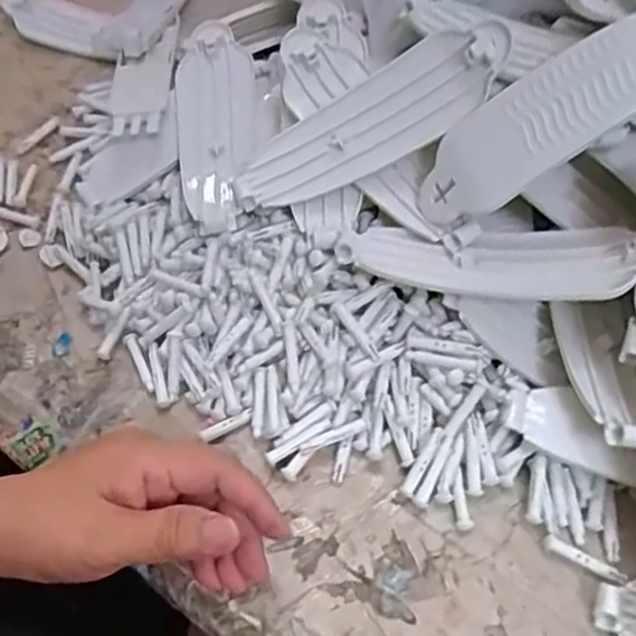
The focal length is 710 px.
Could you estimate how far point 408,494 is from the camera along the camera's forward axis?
0.36 m

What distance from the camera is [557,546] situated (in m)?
0.35

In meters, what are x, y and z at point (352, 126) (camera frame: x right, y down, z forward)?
(0.019, -0.108, 0.413)

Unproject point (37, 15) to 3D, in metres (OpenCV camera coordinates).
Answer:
(-0.245, -0.263, 0.611)

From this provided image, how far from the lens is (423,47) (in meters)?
0.41

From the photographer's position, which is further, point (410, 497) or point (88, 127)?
point (88, 127)

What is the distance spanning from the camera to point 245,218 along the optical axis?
0.42 meters

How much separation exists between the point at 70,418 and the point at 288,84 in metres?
0.24

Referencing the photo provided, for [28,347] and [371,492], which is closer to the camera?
[371,492]

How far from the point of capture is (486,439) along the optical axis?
37.3cm

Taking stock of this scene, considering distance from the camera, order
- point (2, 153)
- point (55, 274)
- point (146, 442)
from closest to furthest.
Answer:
point (146, 442), point (55, 274), point (2, 153)

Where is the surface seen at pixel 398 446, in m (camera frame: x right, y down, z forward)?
(0.042, 0.068, 0.373)

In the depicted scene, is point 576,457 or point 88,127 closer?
point 576,457

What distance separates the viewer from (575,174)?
1.334ft

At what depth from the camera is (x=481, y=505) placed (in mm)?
365

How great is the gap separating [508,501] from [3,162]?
0.41 m

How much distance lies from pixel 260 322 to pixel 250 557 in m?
0.13

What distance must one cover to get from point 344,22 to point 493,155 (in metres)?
0.16

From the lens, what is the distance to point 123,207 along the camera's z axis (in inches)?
18.04

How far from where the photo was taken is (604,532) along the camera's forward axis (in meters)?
0.36

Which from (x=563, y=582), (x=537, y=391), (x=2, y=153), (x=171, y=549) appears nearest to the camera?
(x=171, y=549)

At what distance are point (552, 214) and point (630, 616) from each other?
21.2 centimetres

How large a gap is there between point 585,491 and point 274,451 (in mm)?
157
